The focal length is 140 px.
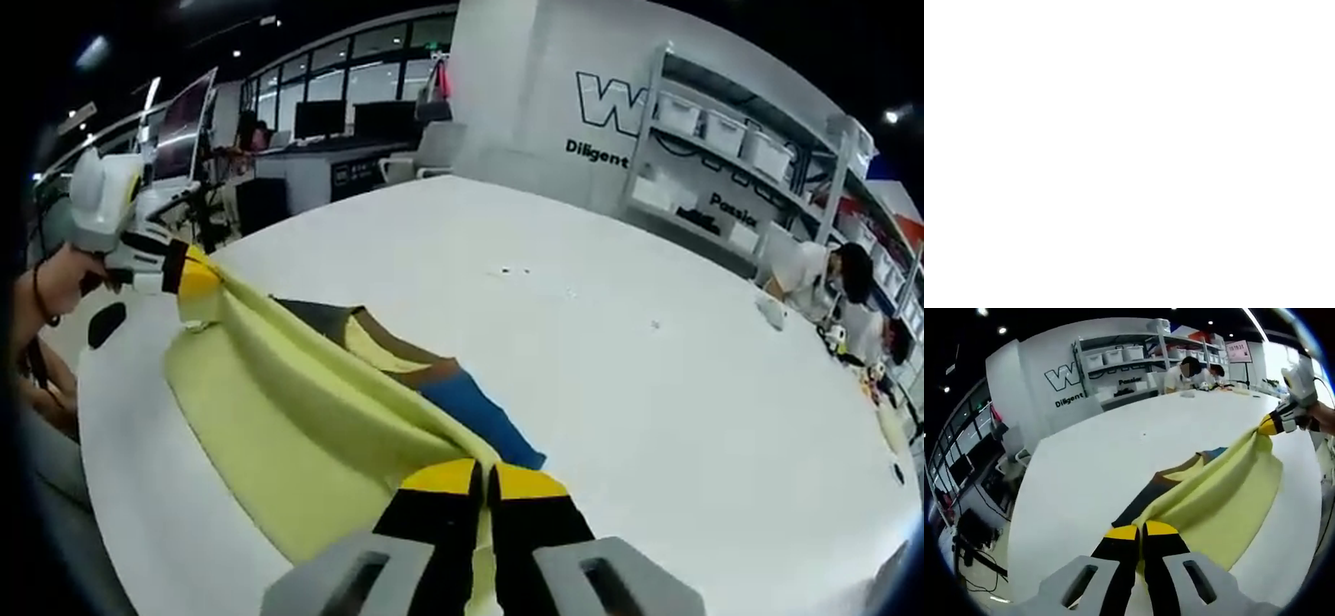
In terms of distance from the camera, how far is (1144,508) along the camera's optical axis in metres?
0.207

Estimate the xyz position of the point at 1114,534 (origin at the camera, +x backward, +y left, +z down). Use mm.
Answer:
(-88, 13, 52)

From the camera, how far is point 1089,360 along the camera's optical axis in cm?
150.3

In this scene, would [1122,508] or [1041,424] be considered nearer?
[1122,508]

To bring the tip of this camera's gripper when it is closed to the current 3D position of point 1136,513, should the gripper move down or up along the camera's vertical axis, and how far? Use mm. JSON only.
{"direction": "down", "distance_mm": 29}

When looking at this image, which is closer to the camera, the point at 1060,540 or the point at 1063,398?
the point at 1060,540

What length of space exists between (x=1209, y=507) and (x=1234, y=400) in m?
0.950

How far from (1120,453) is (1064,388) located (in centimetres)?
234.2

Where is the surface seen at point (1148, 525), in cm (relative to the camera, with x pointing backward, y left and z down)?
(-10.0, -1.3, 5.0)

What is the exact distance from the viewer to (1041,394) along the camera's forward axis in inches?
69.03

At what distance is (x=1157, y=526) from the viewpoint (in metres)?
0.097

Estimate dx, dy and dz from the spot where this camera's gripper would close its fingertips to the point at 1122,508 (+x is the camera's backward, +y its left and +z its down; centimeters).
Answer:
(-10.0, 1.5, 2.9)

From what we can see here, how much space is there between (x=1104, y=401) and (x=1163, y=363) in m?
1.709

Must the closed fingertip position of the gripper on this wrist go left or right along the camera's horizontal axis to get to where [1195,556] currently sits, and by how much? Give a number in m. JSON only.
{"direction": "right", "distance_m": 0.037}

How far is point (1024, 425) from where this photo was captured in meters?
1.699

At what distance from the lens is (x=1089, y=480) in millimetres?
310

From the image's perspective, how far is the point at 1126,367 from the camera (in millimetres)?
2277

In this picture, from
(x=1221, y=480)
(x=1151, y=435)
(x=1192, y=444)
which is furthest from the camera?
(x=1151, y=435)

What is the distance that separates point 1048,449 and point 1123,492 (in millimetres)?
538

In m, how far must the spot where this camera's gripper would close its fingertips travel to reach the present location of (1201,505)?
0.079

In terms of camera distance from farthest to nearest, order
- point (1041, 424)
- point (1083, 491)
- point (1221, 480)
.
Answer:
point (1041, 424)
point (1083, 491)
point (1221, 480)

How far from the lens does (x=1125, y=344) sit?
6.648ft

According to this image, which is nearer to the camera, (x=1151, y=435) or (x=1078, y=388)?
(x=1151, y=435)

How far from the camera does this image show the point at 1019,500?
30.0 cm

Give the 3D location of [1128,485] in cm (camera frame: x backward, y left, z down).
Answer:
(-26.8, 0.9, 4.7)

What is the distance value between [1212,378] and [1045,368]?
2.809 metres

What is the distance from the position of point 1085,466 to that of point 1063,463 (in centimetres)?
11.2
